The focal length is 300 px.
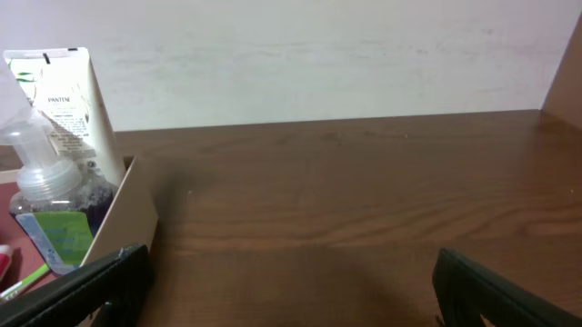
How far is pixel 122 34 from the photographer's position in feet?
1.740

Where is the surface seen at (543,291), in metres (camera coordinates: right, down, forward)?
(0.231, 0.117, 0.264)

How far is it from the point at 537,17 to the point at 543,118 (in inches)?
7.54

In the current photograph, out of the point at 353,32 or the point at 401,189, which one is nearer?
the point at 401,189

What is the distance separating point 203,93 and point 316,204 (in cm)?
34.7

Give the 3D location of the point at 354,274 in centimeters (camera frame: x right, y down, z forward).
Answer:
(6.5, 11.1, 28.9)

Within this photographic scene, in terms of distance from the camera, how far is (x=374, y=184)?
41.7 cm

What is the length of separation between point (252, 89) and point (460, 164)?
391mm

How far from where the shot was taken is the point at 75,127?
0.865 feet

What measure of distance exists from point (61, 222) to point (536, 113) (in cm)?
81.4

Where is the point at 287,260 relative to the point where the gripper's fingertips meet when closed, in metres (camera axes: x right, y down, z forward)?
(0.000, 0.068, 0.214)

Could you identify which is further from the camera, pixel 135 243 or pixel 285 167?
pixel 285 167

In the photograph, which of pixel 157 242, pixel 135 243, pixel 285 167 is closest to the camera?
pixel 135 243

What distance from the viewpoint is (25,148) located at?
0.224 meters

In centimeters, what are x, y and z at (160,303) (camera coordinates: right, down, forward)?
(-11.9, 13.2, 27.2)

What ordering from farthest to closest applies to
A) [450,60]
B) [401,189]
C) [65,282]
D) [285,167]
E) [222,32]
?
[450,60] → [222,32] → [285,167] → [401,189] → [65,282]

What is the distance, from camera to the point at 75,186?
25.1 cm

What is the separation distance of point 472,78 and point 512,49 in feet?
0.272

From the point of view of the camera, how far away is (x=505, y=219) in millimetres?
346

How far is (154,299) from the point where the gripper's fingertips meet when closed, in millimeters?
240

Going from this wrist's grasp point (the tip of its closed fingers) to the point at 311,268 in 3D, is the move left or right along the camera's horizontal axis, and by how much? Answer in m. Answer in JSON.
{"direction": "right", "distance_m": 0.024}

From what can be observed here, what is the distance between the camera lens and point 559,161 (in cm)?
44.8

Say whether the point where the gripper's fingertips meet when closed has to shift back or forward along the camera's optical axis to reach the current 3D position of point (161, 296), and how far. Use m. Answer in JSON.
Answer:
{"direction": "forward", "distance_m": 0.183}

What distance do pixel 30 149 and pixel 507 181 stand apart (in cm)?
54.1

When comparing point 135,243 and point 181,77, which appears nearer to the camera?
point 135,243

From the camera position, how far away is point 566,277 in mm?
275

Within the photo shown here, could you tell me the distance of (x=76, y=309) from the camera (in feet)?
0.212
